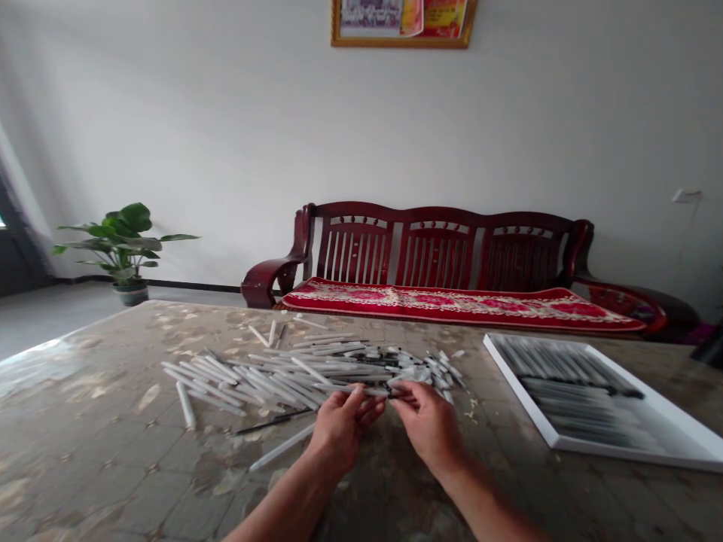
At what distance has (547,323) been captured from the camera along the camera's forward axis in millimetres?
1007

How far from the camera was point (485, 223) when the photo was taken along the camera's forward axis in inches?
55.93

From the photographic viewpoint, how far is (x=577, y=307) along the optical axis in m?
1.25

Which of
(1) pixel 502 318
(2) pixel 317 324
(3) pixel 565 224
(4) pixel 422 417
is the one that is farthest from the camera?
(3) pixel 565 224

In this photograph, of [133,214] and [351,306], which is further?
[133,214]

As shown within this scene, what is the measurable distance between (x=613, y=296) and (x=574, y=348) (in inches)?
36.90

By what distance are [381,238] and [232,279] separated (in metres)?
1.17

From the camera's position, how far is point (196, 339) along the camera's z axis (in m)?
0.58

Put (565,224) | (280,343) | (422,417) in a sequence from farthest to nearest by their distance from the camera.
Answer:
(565,224), (280,343), (422,417)

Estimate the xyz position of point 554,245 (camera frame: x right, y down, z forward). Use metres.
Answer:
(1.175, -0.211, 1.417)

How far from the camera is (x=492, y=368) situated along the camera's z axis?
1.728 feet

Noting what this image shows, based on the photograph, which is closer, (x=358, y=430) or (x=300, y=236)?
(x=358, y=430)

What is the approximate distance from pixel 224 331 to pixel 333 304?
0.49 meters

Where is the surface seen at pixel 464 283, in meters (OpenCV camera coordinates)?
(0.632, 0.104, 1.449)

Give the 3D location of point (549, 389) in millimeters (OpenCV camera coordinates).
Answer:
(352, 295, 442)

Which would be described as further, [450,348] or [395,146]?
[395,146]

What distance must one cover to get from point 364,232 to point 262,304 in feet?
2.61

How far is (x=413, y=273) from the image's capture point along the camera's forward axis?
1.48 metres

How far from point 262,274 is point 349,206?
30.85 inches

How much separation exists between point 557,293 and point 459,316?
0.86 metres

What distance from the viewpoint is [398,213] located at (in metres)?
1.44

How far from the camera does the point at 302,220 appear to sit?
1.42 m

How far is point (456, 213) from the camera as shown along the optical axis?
4.720 feet
